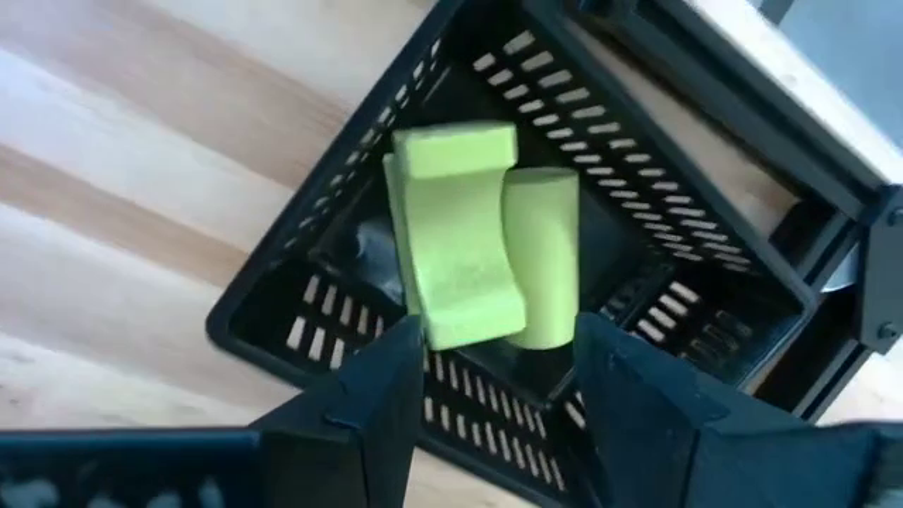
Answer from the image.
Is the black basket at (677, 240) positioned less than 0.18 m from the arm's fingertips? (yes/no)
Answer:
yes
